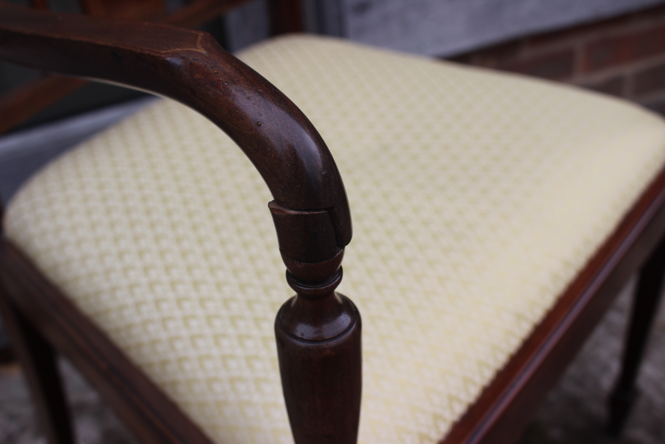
camera-to-pixel (x=325, y=63) distance (meters): 1.0
the red brick at (x=545, y=65) depth (from camera) (meters): 1.6
farthest of pixel (x=623, y=205) and pixel (x=644, y=38): pixel (x=644, y=38)
pixel (x=598, y=50) camera range (meters): 1.6
estimated 3D distance, pixel (x=623, y=205) to pixel (x=644, y=38) (meters): 0.9
